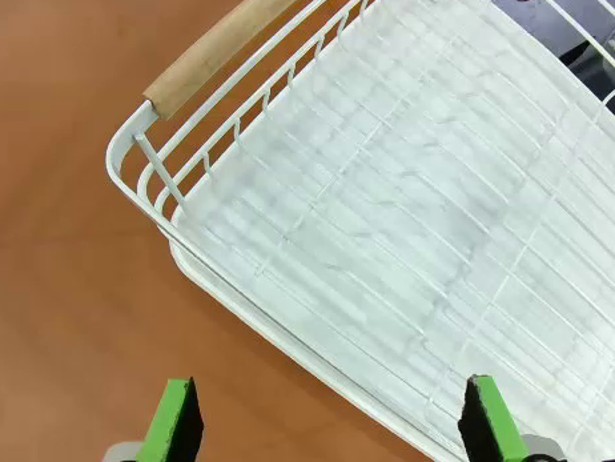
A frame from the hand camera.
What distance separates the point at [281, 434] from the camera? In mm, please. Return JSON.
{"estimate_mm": 285}
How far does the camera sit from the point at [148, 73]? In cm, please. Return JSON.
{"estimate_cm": 31.5}
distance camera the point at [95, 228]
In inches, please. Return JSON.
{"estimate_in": 11.6}
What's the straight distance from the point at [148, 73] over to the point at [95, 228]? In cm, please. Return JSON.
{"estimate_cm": 11.2}
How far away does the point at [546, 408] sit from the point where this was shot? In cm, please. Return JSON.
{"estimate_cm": 30.3}
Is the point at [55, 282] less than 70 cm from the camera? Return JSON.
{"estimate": true}
